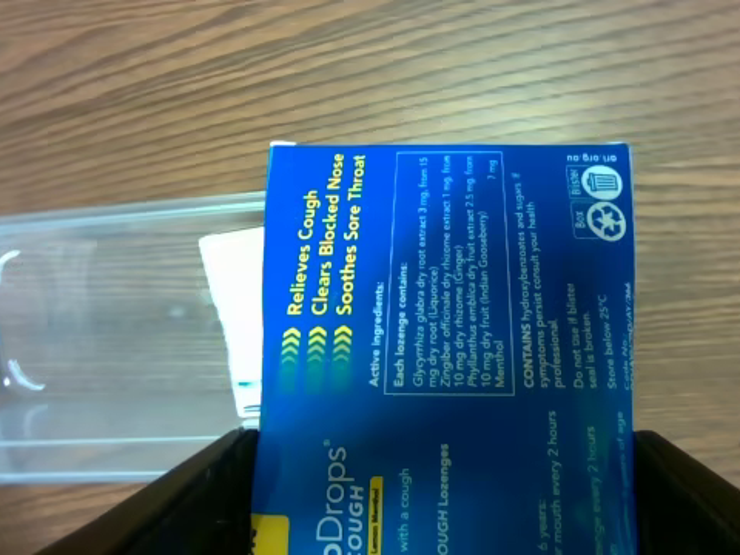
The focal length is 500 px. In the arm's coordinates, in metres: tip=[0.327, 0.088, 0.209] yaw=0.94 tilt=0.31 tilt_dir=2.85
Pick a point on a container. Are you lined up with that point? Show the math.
Container: at (97, 390)
Where the gripper would land: (437, 459)
Gap right in the picture ≈ -0.274 m
Gap up in the picture ≈ -0.083 m (as if seen from straight overhead; perspective puts the point's pixel above the landing spot)
Picture right, in the arm's axes = (cos(yaw), sin(yaw)) = (cos(0.94), sin(0.94)) = (0.590, 0.808)
Picture up, in the arm's axes = (-sin(yaw), cos(yaw)) = (-0.808, 0.590)
Move = gap right × picture right + gap up × picture up = -0.274 × (0.590, 0.808) + (-0.083) × (-0.808, 0.590) = (-0.095, -0.270) m
New position = tip + move = (0.327, 0.088) + (-0.095, -0.270) = (0.232, -0.182) m
Length of the move = √((-0.095)² + (-0.270)²) = 0.286 m
Lined up (within 0.02 m)? 0.286 ≥ 0.02, so no
